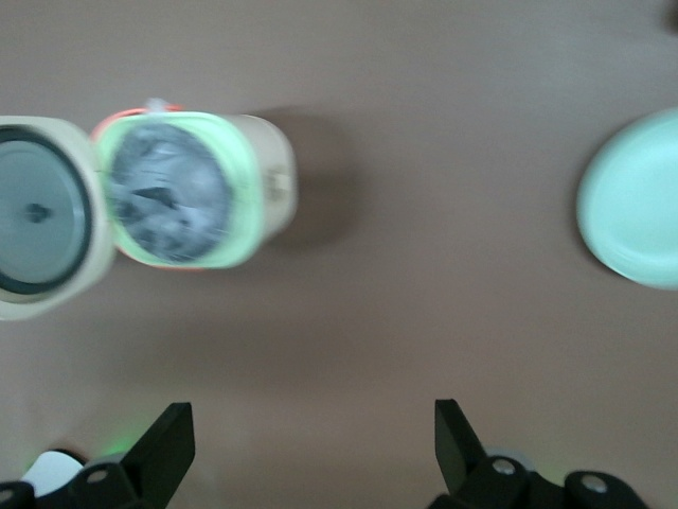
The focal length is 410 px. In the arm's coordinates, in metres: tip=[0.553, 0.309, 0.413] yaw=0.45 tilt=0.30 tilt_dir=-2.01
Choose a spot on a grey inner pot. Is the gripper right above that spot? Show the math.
Grey inner pot: at (171, 191)
Going straight down, the gripper lands at: (410, 199)
Gap right in the image ~ -0.215 m
Gap up in the image ~ 0.037 m
Image right, in the arm's axes = (cos(yaw), sin(yaw)) = (cos(0.45), sin(0.45)) = (0.900, 0.435)
Image up, in the arm's axes = (-sin(yaw), cos(yaw)) = (-0.435, 0.900)
Move = gap right * image right + gap up * image up = -0.215 * (0.900, 0.435) + 0.037 * (-0.435, 0.900) = (-0.210, -0.060) m
New position = tip + move = (0.553, 0.309) + (-0.210, -0.060) = (0.343, 0.249) m
Distance to move = sqrt((-0.210)**2 + (-0.060)**2) = 0.218 m
Lined up (within 0.02 m)? 0.218 >= 0.02, so no
